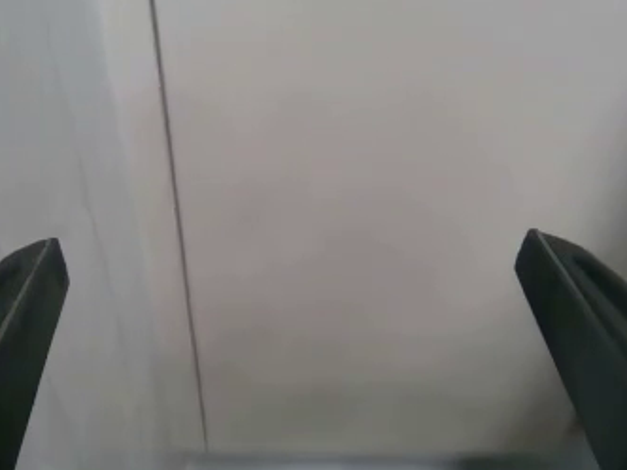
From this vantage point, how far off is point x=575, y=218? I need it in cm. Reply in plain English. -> The distance from the camera to point x=575, y=218 is 69.0 centimetres.
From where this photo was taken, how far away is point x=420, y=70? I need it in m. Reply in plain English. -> Seen from the camera, point x=420, y=70 lies at a depth of 0.580 metres.
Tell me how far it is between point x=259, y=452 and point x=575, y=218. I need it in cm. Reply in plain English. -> Point x=575, y=218 lies at a distance from point x=259, y=452 of about 50.2 centimetres.
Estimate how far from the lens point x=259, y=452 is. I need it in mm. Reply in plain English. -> From the viewpoint of this photo, point x=259, y=452 is 844 millimetres away.
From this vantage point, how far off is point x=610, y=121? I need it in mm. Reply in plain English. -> Seen from the camera, point x=610, y=121 lies at a depth of 624 millimetres.
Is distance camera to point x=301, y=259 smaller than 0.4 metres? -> no
